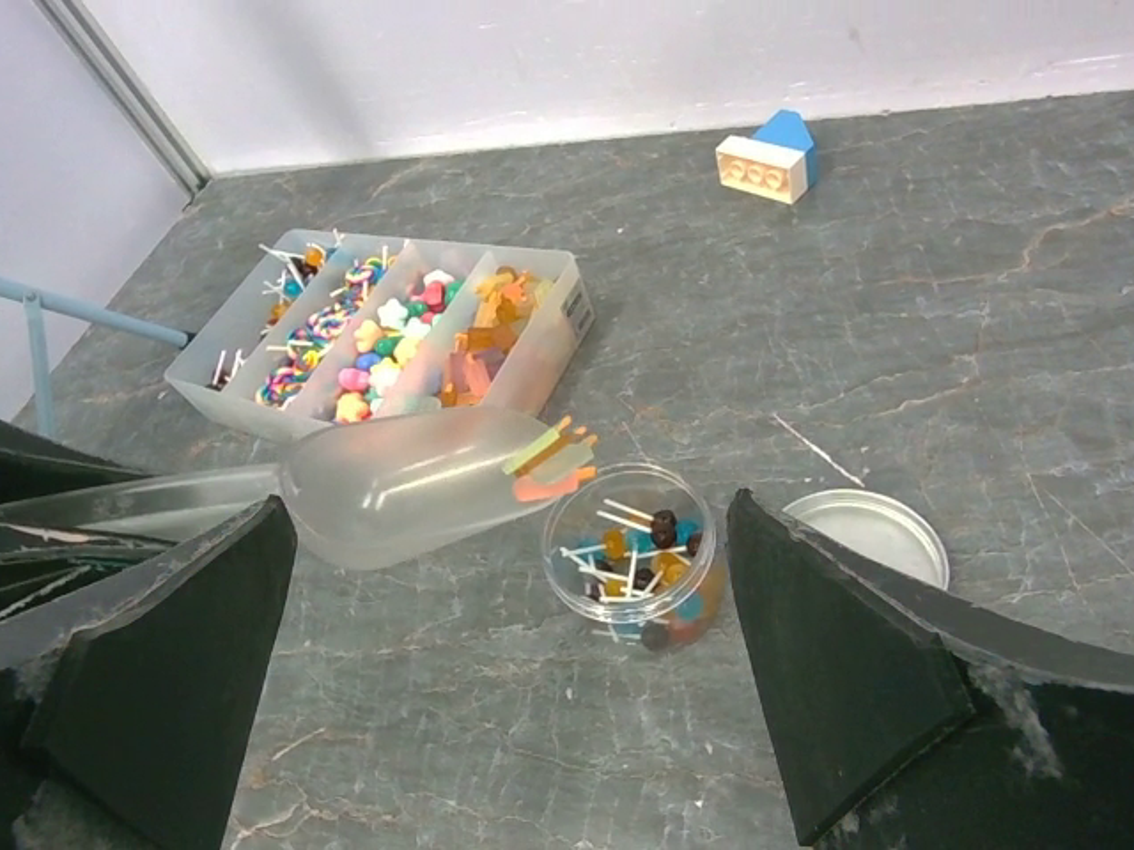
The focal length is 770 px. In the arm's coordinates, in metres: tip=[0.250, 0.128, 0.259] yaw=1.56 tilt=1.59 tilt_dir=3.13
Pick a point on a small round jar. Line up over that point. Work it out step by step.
Small round jar: at (658, 611)
Going straight down, the gripper lands at: (707, 817)
Offset right in the picture ≈ -0.002 m
Offset up in the picture ≈ 0.071 m
Picture right, in the arm's axes = (cos(yaw), sin(yaw)) = (cos(1.56), sin(1.56)) = (0.011, 1.000)
Picture up, in the arm's axes = (-sin(yaw), cos(yaw)) = (-1.000, 0.011)
Move = offset right × picture right + offset up × picture up = -0.002 × (0.011, 1.000) + 0.071 × (-1.000, 0.011) = (-0.071, -0.001) m
Target = tip + move = (0.250, 0.128) + (-0.071, -0.001) = (0.179, 0.127) m
Length of the move = √((-0.071)² + (-0.001)²) = 0.071 m
Lined up before the move (within 0.02 m)? 0.071 ≥ 0.02, so no
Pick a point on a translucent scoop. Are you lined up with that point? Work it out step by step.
Translucent scoop: at (396, 482)
Going straight down, the gripper lands at: (707, 817)
Offset right in the picture ≈ -0.077 m
Offset up in the picture ≈ 0.087 m
Picture right, in the arm's axes = (cos(yaw), sin(yaw)) = (cos(1.56), sin(1.56)) = (0.011, 1.000)
Picture up, in the arm's axes = (-sin(yaw), cos(yaw)) = (-1.000, 0.011)
Move = offset right × picture right + offset up × picture up = -0.077 × (0.011, 1.000) + 0.087 × (-1.000, 0.011) = (-0.088, -0.076) m
Target = tip + move = (0.250, 0.128) + (-0.088, -0.076) = (0.162, 0.052) m
Length of the move = √((-0.088)² + (-0.076)²) = 0.116 m
Lined up (within 0.02 m)? 0.116 ≥ 0.02, so no
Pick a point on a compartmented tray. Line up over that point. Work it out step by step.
Compartmented tray: at (527, 376)
Going straight down, the gripper lands at: (707, 817)
Offset right in the picture ≈ -0.067 m
Offset up in the picture ≈ 0.252 m
Picture right, in the arm's axes = (cos(yaw), sin(yaw)) = (cos(1.56), sin(1.56)) = (0.011, 1.000)
Picture up, in the arm's axes = (-sin(yaw), cos(yaw)) = (-1.000, 0.011)
Move = offset right × picture right + offset up × picture up = -0.067 × (0.011, 1.000) + 0.252 × (-1.000, 0.011) = (-0.253, -0.064) m
Target = tip + move = (0.250, 0.128) + (-0.253, -0.064) = (-0.003, 0.064) m
Length of the move = √((-0.253)² + (-0.064)²) = 0.261 m
Lined up before the move (within 0.02 m)? 0.261 ≥ 0.02, so no
